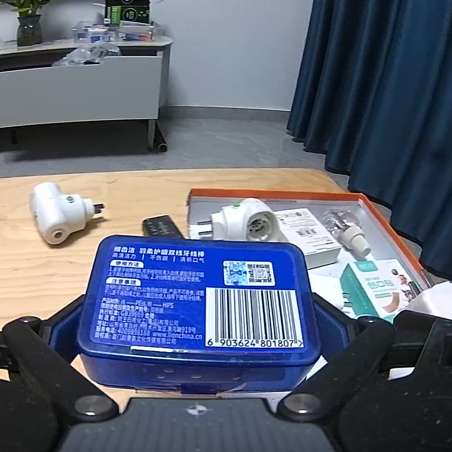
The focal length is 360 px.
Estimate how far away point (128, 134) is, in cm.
147.4
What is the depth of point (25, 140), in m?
1.340
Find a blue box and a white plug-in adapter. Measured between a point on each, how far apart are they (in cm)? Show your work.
Blue box: pixel (189, 317), depth ≈ 11.8 cm
White plug-in adapter: pixel (59, 213), depth ≈ 33.2 cm
Gap in the image plane ≈ 14.0 cm
Depth gap = 33.2 - 11.8 = 21.4 cm
Distance = sqrt(gap in the image plane^2 + depth gap^2) = sqrt(14.0^2 + 21.4^2) = 25.6 cm
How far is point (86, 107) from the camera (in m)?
1.093
